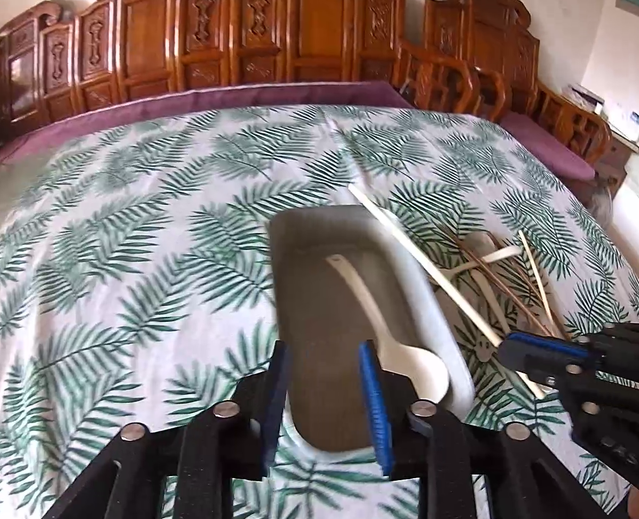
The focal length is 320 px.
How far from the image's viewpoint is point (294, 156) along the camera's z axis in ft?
1.50

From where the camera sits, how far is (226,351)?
0.24 m

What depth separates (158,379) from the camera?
218mm

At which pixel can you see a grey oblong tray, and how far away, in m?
(428, 292), 0.232 m

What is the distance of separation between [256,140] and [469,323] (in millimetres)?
421

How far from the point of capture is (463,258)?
13.31 inches

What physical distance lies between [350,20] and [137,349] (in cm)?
131.7

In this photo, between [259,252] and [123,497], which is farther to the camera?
[259,252]

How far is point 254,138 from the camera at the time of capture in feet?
1.62

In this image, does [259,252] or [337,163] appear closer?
[259,252]

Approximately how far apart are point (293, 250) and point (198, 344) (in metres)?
0.13

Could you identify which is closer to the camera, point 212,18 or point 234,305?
point 234,305

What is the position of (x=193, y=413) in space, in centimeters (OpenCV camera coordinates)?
(-9.6, 11.5, 20.4)

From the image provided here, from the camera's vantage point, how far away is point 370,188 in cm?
41.1

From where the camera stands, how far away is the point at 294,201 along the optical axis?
1.250 ft

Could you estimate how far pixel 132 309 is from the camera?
25.8cm

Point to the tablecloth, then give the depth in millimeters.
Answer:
[96,256], 298 millimeters

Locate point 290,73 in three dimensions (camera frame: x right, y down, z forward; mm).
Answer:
(-116, -740, 1093)

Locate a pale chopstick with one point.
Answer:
[408,243]

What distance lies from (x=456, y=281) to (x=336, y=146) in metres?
0.30

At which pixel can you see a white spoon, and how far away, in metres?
(403, 358), 0.231 metres
